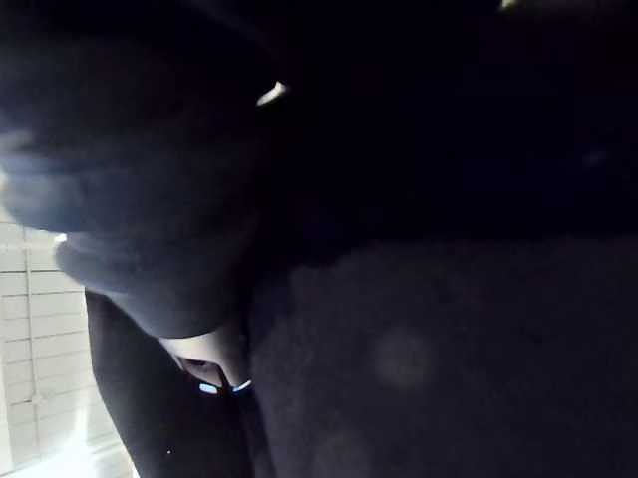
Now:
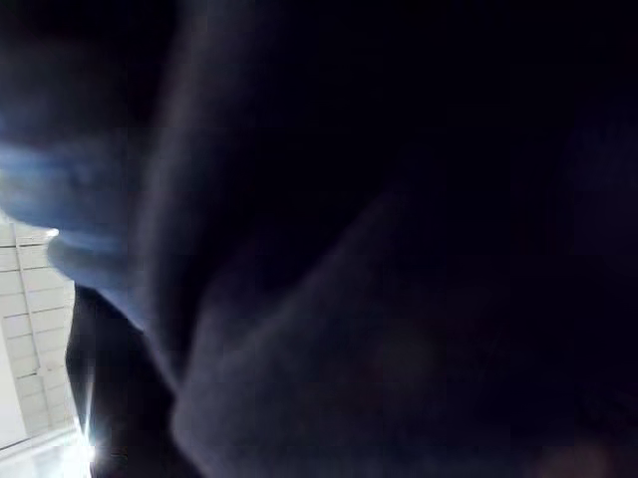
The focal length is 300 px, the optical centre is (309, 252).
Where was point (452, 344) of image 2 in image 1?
out of view
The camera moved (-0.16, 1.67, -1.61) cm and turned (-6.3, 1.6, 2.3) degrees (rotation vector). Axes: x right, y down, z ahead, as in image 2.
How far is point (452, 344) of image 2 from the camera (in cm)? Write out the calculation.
Match in image 1: out of view, so can't triangulate
Estimated depth ≈ 4.2 cm
